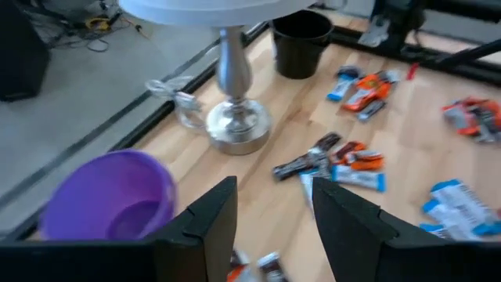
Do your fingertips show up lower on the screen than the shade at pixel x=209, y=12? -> yes
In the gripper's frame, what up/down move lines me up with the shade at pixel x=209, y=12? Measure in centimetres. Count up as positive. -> 8.7
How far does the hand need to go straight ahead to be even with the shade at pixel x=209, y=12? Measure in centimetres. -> 14.8
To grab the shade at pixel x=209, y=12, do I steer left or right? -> left
